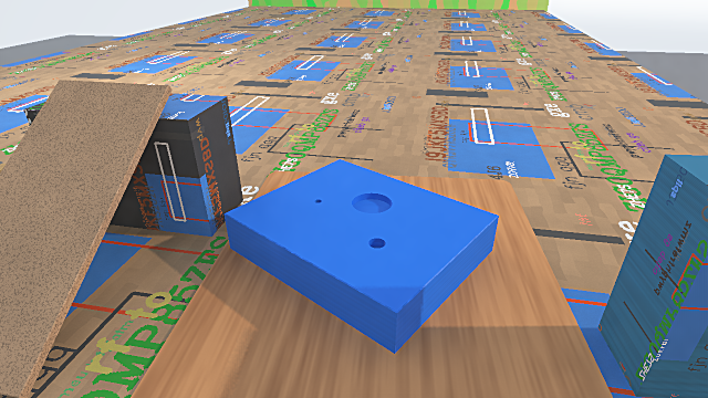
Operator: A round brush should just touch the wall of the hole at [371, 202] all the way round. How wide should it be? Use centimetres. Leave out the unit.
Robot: 2.6
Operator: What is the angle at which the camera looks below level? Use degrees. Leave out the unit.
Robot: 30
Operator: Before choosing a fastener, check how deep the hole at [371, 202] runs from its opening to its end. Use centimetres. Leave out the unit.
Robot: 0.5
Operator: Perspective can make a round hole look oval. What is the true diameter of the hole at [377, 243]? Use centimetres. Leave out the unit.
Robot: 1.0
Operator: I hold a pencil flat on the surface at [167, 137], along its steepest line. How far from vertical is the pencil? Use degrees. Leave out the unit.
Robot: 0
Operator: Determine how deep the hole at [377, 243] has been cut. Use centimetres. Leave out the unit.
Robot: 0.6
